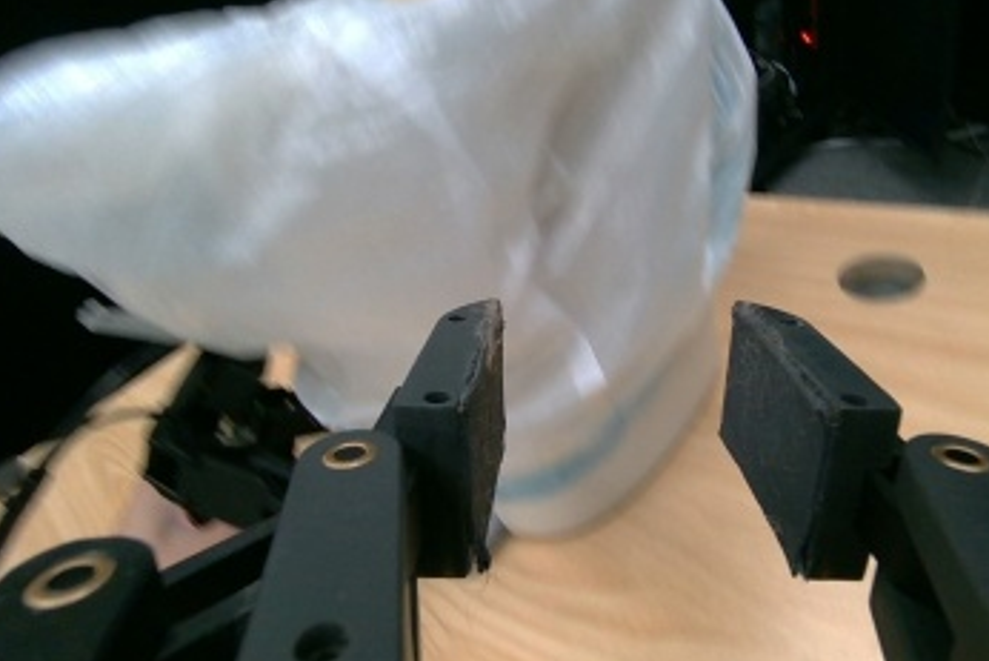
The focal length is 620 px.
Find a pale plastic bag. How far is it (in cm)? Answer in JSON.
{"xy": [390, 190], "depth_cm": 16.1}
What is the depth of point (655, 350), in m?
0.25
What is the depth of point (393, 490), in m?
0.07
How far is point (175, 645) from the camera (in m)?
0.06
